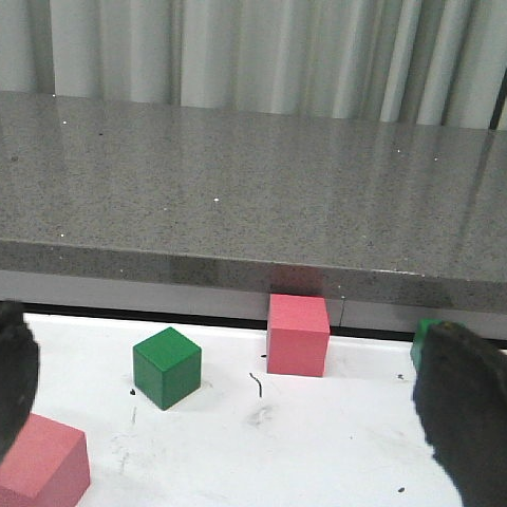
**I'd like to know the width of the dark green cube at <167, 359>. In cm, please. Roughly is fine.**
Just about 7 cm.

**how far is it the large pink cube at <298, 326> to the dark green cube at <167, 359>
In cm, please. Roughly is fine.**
Around 13 cm, point to point.

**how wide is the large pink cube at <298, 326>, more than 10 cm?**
no

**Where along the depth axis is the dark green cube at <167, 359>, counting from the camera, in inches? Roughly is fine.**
That's 19 in.

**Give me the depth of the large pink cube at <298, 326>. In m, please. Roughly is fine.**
I'd say 0.52 m.

